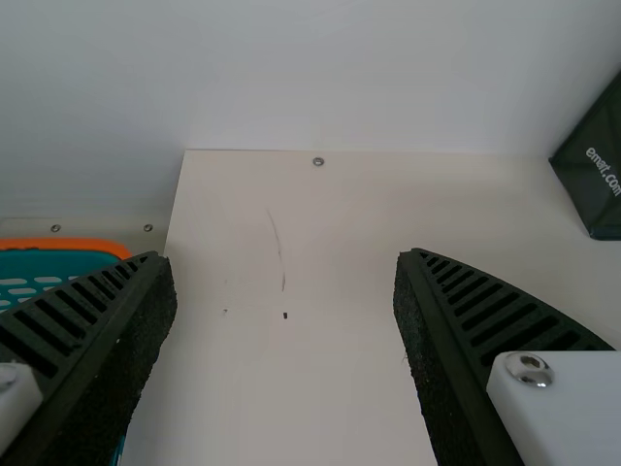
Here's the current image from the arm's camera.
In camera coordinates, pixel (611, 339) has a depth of 37 centimeters.
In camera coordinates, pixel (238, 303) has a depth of 37 centimeters.
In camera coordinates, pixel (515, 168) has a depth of 49 centimeters.
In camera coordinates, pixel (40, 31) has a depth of 35 centimeters.
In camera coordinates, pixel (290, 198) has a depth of 44 centimeters.
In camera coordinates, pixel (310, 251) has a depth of 41 centimeters.
